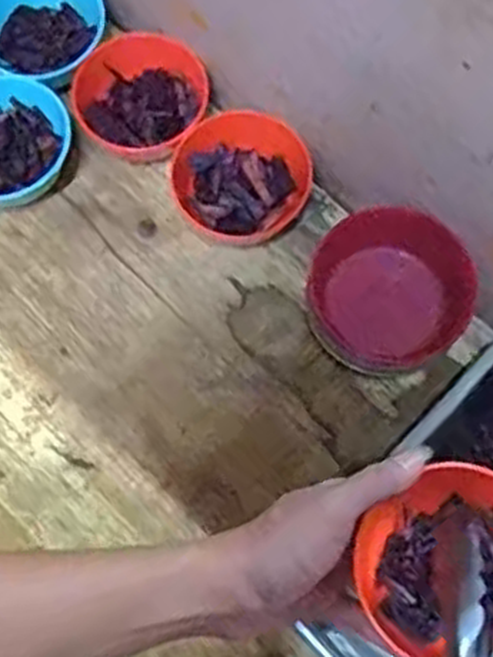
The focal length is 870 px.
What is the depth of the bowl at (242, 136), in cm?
71.8
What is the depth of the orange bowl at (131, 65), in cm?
73.6
